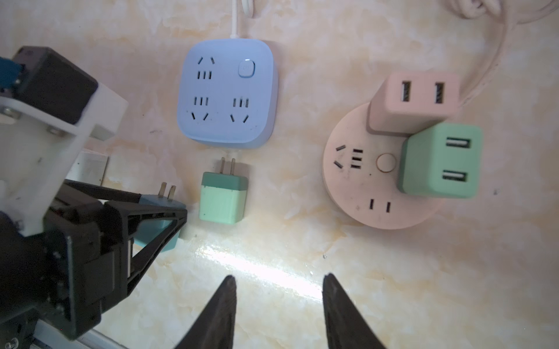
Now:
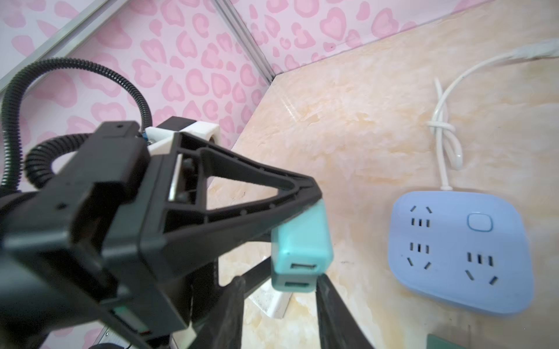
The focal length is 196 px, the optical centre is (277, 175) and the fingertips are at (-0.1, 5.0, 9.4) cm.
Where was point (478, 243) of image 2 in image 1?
[242, 88]
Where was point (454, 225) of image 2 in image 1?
[228, 74]
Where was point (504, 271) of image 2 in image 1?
[253, 109]
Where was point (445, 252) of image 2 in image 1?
[218, 101]
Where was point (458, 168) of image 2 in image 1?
[249, 14]
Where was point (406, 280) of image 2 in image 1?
[189, 133]
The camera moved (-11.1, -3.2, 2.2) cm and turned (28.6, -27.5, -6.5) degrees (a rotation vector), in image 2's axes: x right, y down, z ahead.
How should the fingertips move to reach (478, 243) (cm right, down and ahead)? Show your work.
Match in image 1: (242, 88)
Lens distortion: small
Corrected for the turn = (242, 88) rotated by (-28.6, 27.5, 6.5) degrees = (343, 194)
Shift in x = 343 − 478 = -135 px
Pixels from centre = 343 − 277 = 66 px
Depth = (focal length × move right − pixels from centre × move ahead) / shift = (196 × (-11.1) − 66 × 2.2) / (-135) = (-2175.6 − 145.2) / (-135) = -2320.8 / (-135) = 17.2 cm
Right of the camera ≈ 17.7 cm
Down from the camera ≈ 5.6 cm
From the fingertips = (right, down, depth) − fingertips = (17.7, 5.6, 17.2) − (-0.1, 5.0, 9.4) = (17.8, 0.6, 7.8) cm
Between the fingers? no
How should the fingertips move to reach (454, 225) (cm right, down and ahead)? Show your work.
Match in image 1: (228, 74)
Lens distortion: small
Corrected for the turn = (228, 74) rotated by (-28.6, 27.5, 6.5) degrees = (331, 182)
Shift in x = 331 − 454 = -123 px
Pixels from centre = 331 − 277 = 54 px
Depth = (focal length × move right − pixels from centre × move ahead) / shift = (196 × (-11.1) − 54 × 2.2) / (-123) = (-2175.6 − 118.8) / (-123) = -2294.4 / (-123) = 18.7 cm
Right of the camera ≈ 16.9 cm
Down from the camera ≈ 4.5 cm
From the fingertips = (right, down, depth) − fingertips = (16.9, 4.5, 18.7) − (-0.1, 5.0, 9.4) = (17.0, -0.5, 9.3) cm
Between the fingers? no
